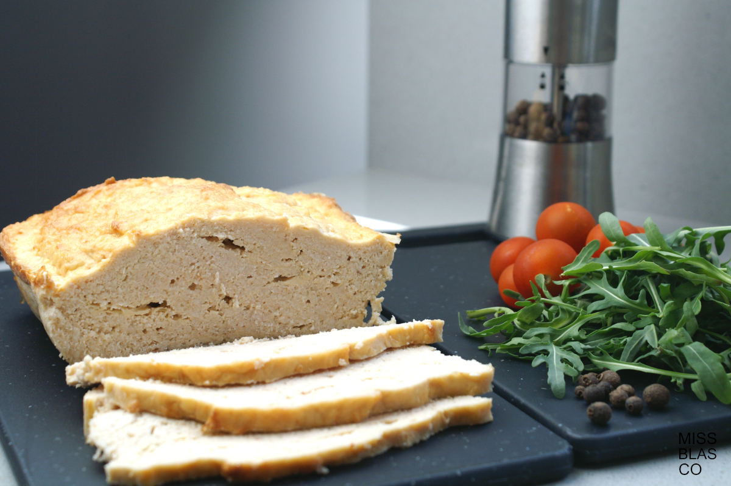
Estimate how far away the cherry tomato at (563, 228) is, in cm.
60.8
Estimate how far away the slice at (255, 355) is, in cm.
46.4
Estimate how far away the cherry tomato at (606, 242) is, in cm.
59.3
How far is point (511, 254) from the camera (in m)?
0.555
